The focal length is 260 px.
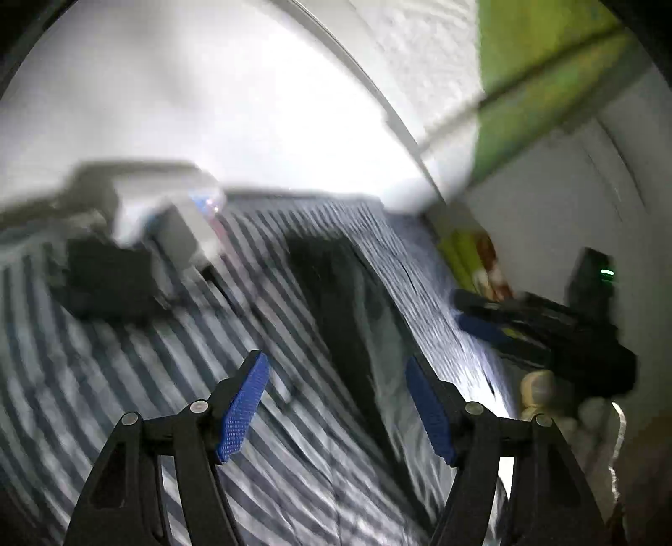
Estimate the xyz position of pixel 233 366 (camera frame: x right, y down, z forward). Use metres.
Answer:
(-0.095, 0.077, 0.219)

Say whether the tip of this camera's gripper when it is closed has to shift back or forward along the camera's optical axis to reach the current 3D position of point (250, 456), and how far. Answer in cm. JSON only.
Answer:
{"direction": "forward", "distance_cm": 4.7}

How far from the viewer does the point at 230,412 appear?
0.232 ft

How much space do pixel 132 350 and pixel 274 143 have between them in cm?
29.0

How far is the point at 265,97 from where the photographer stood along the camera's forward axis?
0.215 m

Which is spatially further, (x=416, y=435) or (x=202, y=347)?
(x=416, y=435)

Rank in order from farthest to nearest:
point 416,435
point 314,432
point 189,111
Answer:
point 416,435 → point 314,432 → point 189,111

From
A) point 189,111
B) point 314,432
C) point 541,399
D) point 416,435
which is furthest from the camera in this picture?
point 541,399

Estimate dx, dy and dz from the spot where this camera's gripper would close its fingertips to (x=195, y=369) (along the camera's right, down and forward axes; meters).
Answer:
(-0.119, 0.039, 0.058)

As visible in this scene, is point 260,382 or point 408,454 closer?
point 260,382

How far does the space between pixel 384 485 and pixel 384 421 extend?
97 mm

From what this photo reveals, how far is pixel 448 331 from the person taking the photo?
80.1cm

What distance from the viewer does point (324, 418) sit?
261 mm

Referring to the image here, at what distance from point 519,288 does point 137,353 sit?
1.878m

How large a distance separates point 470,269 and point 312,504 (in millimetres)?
1624

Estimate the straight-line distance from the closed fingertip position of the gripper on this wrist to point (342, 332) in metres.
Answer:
0.213

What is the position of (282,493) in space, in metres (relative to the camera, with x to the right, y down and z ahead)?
(-0.047, 0.188, 0.172)

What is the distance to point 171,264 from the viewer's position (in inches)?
8.80

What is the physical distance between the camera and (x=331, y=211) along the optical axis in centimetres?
58.5

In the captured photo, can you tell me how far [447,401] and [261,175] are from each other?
0.373m

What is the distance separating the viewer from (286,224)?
1.381 ft

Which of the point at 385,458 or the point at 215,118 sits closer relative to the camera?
the point at 215,118

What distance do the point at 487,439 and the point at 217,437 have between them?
0.260ft

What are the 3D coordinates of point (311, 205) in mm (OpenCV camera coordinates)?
(-51, -164, 522)

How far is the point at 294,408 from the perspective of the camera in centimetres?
24.2

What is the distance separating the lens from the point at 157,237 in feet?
0.714

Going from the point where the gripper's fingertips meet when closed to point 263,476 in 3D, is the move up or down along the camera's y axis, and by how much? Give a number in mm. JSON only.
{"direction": "down", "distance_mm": 133}
